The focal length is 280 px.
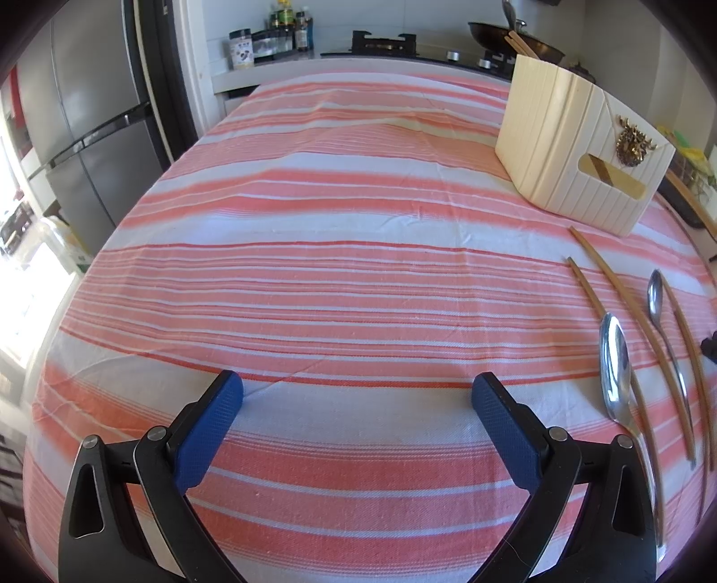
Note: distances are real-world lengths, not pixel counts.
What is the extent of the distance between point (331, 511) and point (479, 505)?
0.189 ft

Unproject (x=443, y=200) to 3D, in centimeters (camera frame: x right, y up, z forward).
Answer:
(6.3, 6.9, 18.4)

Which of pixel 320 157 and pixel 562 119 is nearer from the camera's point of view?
pixel 562 119

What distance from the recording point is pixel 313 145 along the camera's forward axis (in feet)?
0.761

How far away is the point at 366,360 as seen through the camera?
4.60 inches

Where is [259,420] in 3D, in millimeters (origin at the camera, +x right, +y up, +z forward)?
(-39, -50, 100)

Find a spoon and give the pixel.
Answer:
(617,363)

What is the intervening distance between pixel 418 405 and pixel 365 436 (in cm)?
2.5

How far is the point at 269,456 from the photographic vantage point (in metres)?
0.092

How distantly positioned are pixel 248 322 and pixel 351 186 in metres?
0.123

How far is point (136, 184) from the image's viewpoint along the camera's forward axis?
61.1 cm

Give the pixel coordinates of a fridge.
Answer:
(89,135)

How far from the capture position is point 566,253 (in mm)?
159

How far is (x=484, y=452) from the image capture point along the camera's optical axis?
9.1 cm

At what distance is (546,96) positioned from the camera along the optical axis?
5.22 inches

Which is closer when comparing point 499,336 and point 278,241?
point 499,336

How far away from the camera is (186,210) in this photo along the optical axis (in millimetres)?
183

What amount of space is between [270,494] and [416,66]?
25.94 inches

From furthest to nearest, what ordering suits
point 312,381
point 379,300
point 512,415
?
point 379,300
point 312,381
point 512,415
